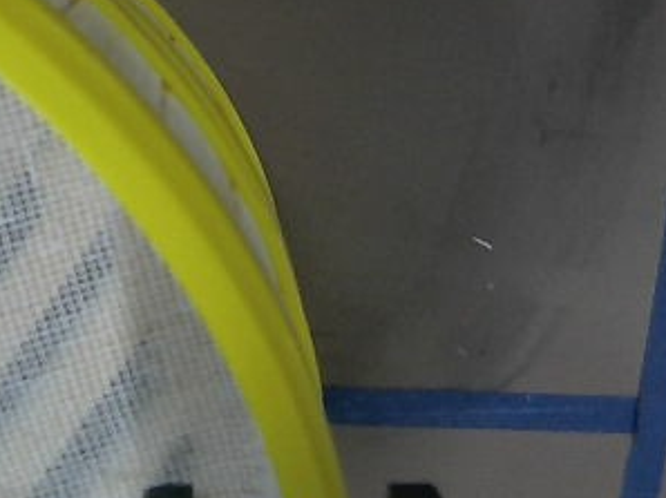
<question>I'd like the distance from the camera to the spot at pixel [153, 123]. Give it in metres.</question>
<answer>around 0.109 m</answer>
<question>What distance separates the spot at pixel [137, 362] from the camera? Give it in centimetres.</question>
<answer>around 14.7 cm</answer>
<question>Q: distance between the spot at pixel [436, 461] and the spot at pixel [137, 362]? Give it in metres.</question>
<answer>around 0.130 m</answer>
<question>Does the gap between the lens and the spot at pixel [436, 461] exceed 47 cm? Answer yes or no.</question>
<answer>no</answer>
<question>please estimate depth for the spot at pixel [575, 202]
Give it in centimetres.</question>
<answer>around 24.3 cm</answer>
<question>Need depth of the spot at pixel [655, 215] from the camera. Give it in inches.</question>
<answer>around 9.7 in</answer>
